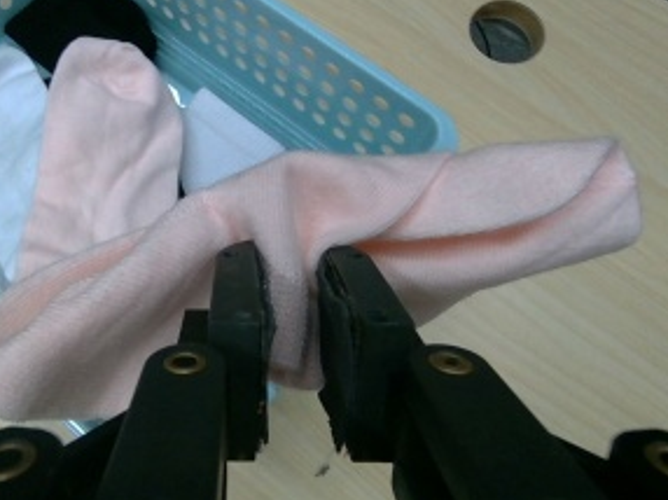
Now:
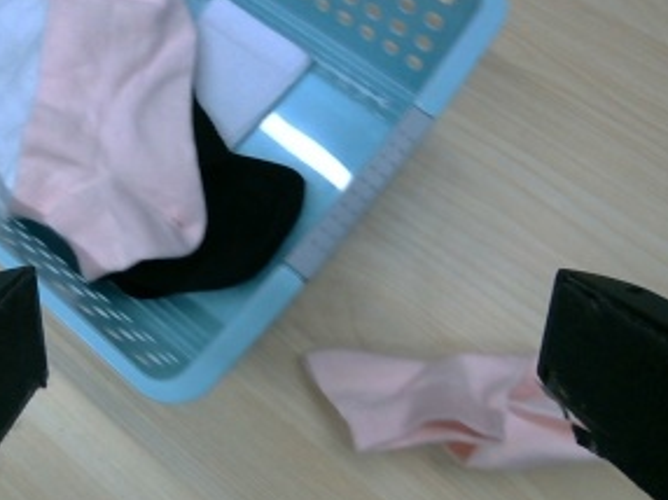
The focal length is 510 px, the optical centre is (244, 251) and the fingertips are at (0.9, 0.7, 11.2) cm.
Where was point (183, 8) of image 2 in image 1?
[171, 102]
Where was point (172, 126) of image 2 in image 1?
[159, 217]
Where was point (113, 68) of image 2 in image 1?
[106, 165]
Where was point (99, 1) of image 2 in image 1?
[94, 102]
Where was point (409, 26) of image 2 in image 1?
[376, 137]
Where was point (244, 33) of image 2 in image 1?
[227, 127]
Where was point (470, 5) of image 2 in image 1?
[428, 134]
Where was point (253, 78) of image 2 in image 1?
[235, 168]
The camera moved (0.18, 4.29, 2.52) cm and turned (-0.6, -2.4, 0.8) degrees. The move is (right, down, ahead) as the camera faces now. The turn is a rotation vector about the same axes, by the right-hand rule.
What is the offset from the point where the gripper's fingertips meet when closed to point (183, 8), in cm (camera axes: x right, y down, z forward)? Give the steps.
Same point in image 1: (171, 102)
Lens distortion: small
Without the rotation = (171, 102) rotated by (0.6, 2.4, -0.8) degrees = (190, 98)
Disparity in y = 98 - 8 = 90 px
Pixels from centre = 98 - 251 = -153 px
Depth = (focal length * move down - pixels from centre * move ahead) / disparity = (510 * 4.29 - (-153) * 2.52) / 90 = (2187.9 - (-385.56)) / 90 = 2573.46 / 90 = 28.6 cm
Right of the camera = (x - centre x) * depth / focal length = (183 - 244) * 28.6 / 510 = -3.4 cm
Down from the camera = (y - centre y) * depth / focal length = (8 - 251) * 28.6 / 510 = -13.6 cm
From the fingertips = (right, down, depth) - fingertips = (-3.4, -13.6, 28.6) - (0.9, 0.7, 11.2) = (-4.3, -14.3, 17.4) cm
Is that point where the fingertips would close? no
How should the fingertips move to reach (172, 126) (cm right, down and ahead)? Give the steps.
Same point in image 1: (159, 217)
Lens distortion: small
Without the rotation = (159, 217) rotated by (0.6, 2.4, -0.8) degrees = (180, 213)
Disparity in y = 213 - 126 = 87 px
Pixels from centre = 213 - 251 = -38 px
Depth = (focal length * move down - pixels from centre * move ahead) / disparity = (510 * 4.29 - (-38) * 2.52) / 87 = (2187.9 - (-95.76)) / 87 = 2283.66 / 87 = 26.2 cm
Right of the camera = (x - centre x) * depth / focal length = (172 - 244) * 26.2 / 510 = -3.7 cm
Down from the camera = (y - centre y) * depth / focal length = (126 - 251) * 26.2 / 510 = -6.4 cm
From the fingertips = (right, down, depth) - fingertips = (-3.7, -6.4, 26.2) - (0.9, 0.7, 11.2) = (-4.6, -7.1, 15.0) cm
Is that point where the fingertips would close? no
